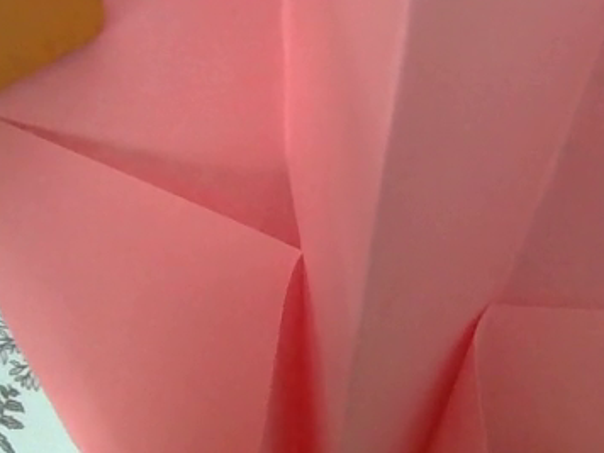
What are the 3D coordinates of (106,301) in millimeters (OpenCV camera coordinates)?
(-26, 10, 93)

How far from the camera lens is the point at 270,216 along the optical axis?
0.091 meters

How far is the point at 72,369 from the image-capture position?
9.6 centimetres

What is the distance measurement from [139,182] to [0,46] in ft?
0.093

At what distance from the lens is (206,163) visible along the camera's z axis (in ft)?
0.300

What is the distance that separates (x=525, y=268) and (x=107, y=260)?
55 millimetres

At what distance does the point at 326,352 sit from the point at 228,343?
16 millimetres

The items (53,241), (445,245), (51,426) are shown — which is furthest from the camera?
(51,426)

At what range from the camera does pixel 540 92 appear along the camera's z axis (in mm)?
72

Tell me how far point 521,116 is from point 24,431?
0.109 metres

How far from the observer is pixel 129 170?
0.304 feet

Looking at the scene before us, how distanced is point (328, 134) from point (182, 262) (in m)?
0.028

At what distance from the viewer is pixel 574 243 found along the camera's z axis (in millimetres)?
79

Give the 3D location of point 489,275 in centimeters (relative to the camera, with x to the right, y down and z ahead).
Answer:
(2.3, 0.6, 7.8)

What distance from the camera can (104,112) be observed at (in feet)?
0.301

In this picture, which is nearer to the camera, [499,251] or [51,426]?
[499,251]

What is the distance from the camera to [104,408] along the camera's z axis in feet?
0.312

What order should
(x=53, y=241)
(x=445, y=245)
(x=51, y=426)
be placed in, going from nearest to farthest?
(x=445, y=245), (x=53, y=241), (x=51, y=426)

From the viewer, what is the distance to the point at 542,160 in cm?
7.7

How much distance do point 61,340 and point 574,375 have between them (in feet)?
0.225

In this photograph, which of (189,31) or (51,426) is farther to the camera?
(51,426)

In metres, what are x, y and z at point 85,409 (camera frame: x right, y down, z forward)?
(-0.030, 0.026, 0.097)
